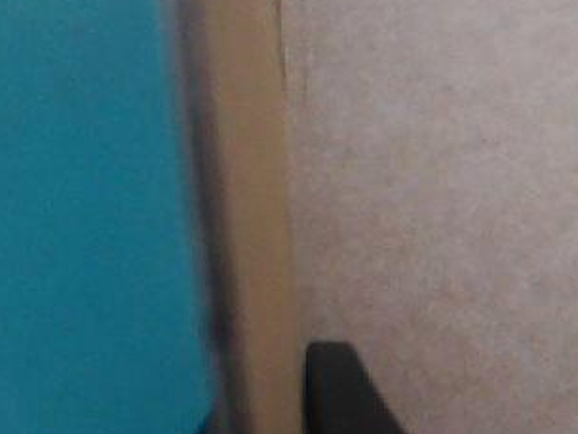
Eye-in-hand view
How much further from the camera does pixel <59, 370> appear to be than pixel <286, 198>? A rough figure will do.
2 inches
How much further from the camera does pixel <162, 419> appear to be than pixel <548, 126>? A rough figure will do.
3 inches
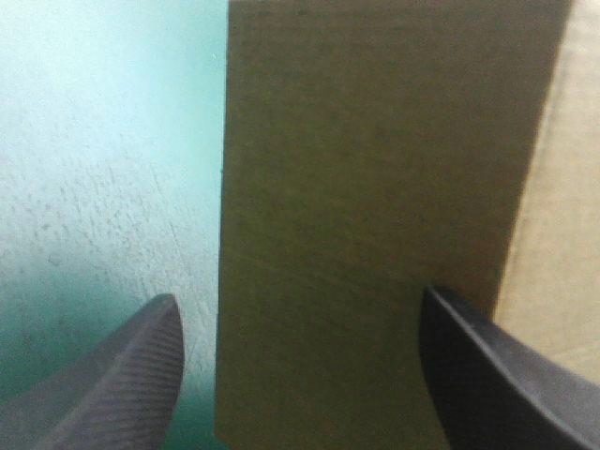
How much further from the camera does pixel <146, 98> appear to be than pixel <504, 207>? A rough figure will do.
14 inches
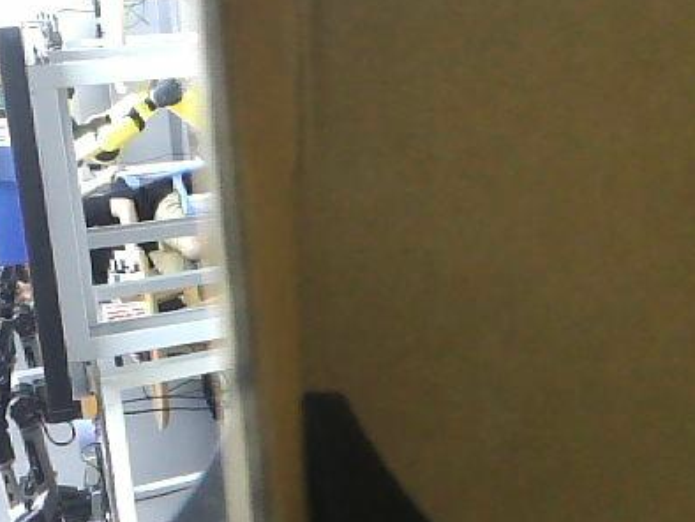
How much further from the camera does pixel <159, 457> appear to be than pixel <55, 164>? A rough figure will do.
55 inches
